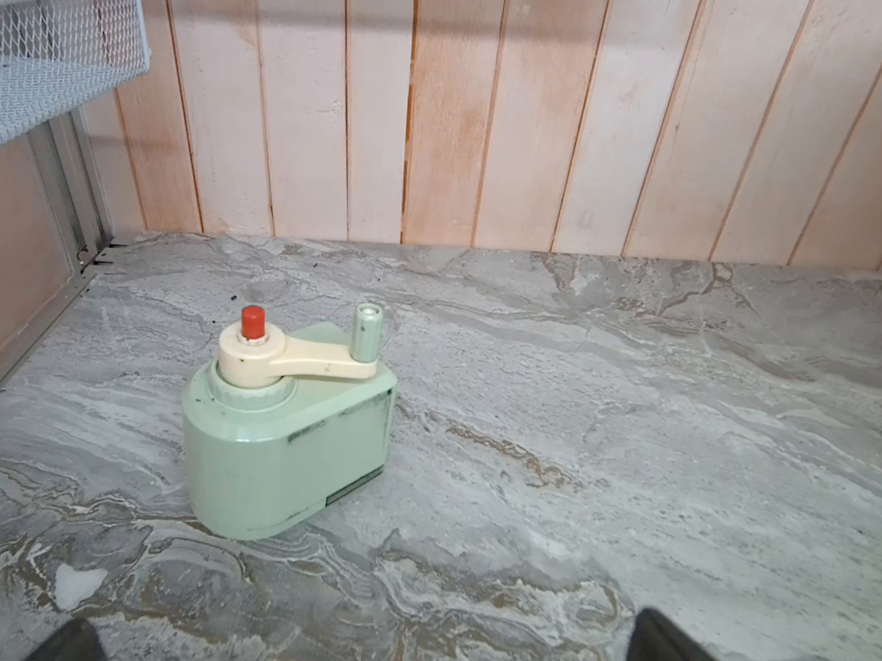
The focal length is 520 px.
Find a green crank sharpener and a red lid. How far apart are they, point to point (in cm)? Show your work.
Green crank sharpener: at (290, 398), depth ≈ 20.3 cm
Red lid: at (253, 317), depth ≈ 19.5 cm
Offset across the image ≈ 3.2 cm
Depth offset = 20.3 − 19.5 = 0.8 cm
Distance = √(offset across the image² + depth offset²) = √(3.2² + 0.8²) = 3.3 cm
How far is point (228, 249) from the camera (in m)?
0.44
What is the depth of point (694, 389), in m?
0.31
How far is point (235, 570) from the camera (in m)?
0.22
